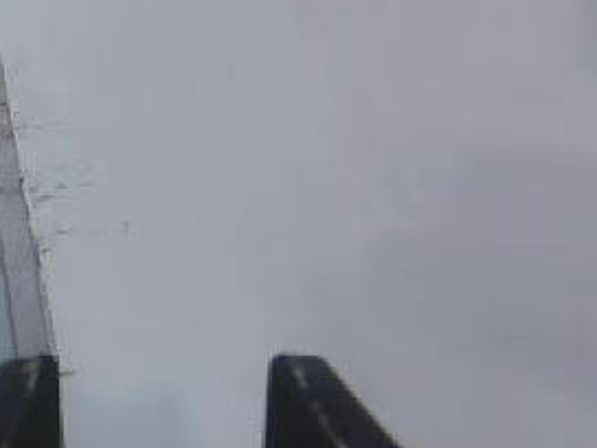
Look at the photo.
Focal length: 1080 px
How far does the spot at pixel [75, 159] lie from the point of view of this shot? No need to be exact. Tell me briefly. About 39 cm.
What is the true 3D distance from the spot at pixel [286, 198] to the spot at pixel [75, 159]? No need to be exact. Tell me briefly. It comes to 8 cm.
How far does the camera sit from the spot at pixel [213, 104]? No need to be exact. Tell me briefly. I'd estimate 41 cm.
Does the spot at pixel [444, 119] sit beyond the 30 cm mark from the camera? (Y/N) Y
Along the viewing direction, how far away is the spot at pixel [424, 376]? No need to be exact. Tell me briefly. Around 35 cm.
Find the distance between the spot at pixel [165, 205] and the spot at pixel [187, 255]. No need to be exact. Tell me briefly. Roughly 2 cm in a straight line.
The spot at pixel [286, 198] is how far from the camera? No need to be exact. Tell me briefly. The depth is 39 cm.
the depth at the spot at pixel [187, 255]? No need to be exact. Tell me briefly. Its depth is about 37 cm.
